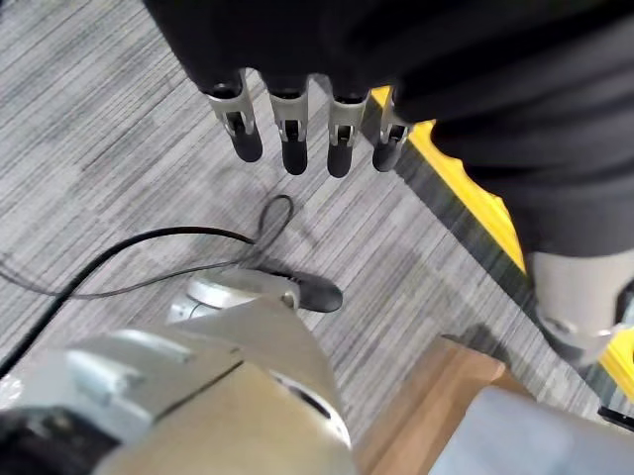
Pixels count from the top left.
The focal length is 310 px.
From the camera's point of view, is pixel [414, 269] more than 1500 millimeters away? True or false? False
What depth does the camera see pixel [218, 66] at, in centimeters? 8.2 centimeters
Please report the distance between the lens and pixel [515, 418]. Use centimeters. 49.8 centimeters
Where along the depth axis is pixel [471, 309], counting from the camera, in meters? 0.735 meters
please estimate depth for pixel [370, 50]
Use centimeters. 6.3 centimeters
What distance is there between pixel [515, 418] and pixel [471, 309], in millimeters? 275 millimeters
